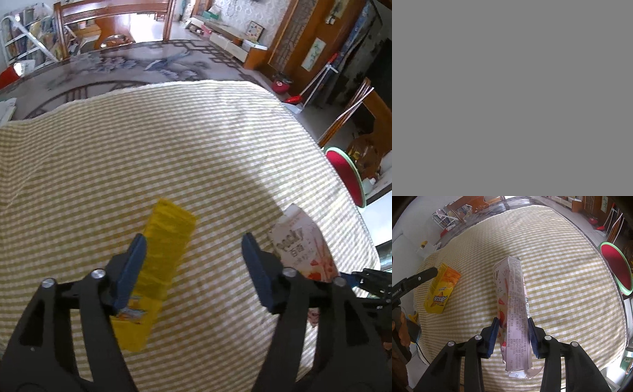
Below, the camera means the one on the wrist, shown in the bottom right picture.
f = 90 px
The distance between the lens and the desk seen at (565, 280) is 13.9cm.
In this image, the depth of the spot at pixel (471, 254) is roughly 22.8cm.
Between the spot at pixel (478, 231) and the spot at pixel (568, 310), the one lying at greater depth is the spot at pixel (478, 231).
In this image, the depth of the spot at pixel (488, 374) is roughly 13.1cm.
